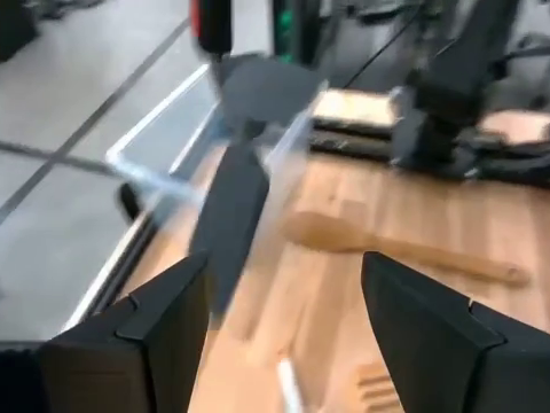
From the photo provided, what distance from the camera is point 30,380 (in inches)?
1.34

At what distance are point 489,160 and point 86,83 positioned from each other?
258.9cm

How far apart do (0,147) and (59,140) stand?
345mm

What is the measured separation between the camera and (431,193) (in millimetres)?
563

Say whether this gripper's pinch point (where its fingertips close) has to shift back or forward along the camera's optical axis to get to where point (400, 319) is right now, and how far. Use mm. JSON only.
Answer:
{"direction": "back", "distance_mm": 24}

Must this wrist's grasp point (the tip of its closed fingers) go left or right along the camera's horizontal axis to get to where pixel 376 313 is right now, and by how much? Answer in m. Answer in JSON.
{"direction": "right", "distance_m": 0.022}

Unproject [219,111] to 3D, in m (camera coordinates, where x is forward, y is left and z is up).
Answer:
(0.621, 0.094, 0.159)

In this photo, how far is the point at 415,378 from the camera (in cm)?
8.0

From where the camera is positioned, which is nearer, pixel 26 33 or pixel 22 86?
pixel 22 86

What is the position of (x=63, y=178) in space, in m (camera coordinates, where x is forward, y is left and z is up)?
(1.840, 1.084, 0.144)

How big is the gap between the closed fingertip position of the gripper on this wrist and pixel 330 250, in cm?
40.2

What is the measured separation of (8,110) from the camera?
2285mm

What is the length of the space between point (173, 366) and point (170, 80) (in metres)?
2.600

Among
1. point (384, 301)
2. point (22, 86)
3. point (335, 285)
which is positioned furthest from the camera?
point (22, 86)

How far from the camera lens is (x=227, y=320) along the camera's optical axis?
44.3 cm

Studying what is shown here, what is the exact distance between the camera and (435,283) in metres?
0.084

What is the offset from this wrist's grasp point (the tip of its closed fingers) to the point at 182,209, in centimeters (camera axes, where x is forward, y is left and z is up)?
(31.7, 11.2, 1.7)

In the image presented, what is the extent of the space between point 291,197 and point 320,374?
25.9cm

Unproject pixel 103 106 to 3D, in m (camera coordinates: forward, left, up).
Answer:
(2.271, 1.076, 0.629)

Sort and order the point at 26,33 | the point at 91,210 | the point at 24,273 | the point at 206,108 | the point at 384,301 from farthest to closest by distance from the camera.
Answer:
the point at 26,33
the point at 91,210
the point at 24,273
the point at 206,108
the point at 384,301

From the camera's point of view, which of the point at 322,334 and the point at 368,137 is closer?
the point at 322,334

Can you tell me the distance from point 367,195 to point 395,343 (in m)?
0.491

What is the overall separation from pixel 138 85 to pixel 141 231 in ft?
7.136

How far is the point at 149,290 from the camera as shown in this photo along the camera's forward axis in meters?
0.078

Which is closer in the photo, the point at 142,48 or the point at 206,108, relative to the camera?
the point at 206,108

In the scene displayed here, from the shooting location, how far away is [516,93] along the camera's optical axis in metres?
2.101

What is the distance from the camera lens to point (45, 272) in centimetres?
147.0
